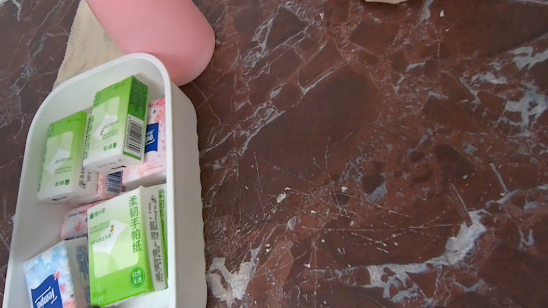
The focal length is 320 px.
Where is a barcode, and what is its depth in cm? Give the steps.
Pixel: (135, 125)
Edges: (132, 154), (136, 117)
Size in the image = sqrt((136 - 132)^2 + (154 - 117)^2) = 37 px
Real size: about 3.2 cm
Depth = focal length * real size / size in the image = 320 * 3.2 / 37 = 27.7 cm
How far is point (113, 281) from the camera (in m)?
0.237
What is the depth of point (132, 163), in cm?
28.9
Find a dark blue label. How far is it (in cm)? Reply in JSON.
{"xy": [45, 295], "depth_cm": 25.9}
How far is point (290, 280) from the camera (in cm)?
25.1
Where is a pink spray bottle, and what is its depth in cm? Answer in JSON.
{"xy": [150, 19], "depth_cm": 28.3}
